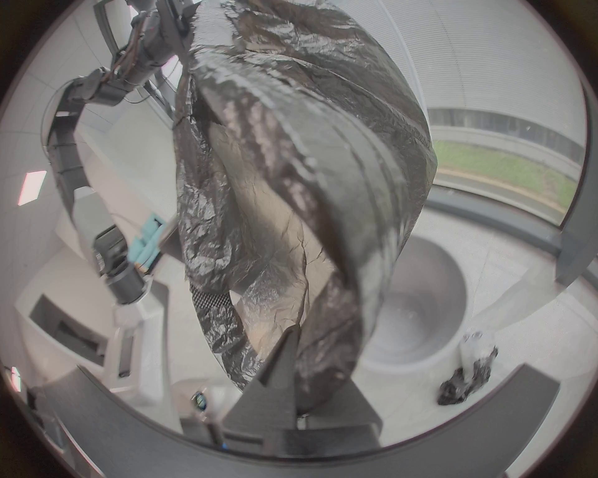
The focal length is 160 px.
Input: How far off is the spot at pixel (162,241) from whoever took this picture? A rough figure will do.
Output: About 35 centimetres
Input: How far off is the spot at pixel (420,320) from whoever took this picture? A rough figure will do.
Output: About 32 centimetres
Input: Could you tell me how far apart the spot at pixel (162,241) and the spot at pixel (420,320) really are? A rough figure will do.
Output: About 69 centimetres
